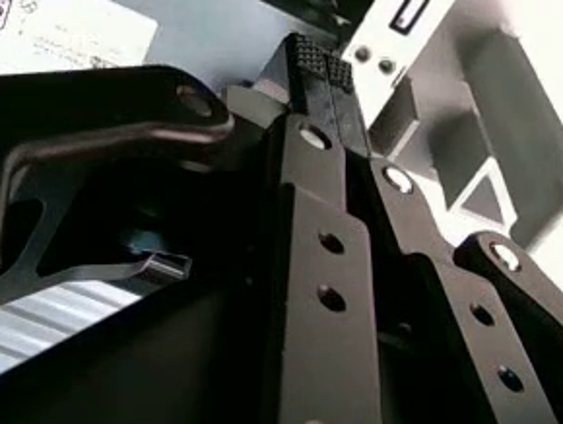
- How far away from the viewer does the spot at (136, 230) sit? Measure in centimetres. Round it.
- I'd say 11 cm.
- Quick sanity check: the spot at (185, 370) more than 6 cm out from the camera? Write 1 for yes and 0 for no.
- 1
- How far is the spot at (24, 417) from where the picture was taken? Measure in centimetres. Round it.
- 7 cm.
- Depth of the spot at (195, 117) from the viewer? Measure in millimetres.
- Depth: 113 mm.
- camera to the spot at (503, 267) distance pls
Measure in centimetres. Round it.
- I'd say 12 cm.
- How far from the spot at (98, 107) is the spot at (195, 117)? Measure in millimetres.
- Approximately 16 mm.
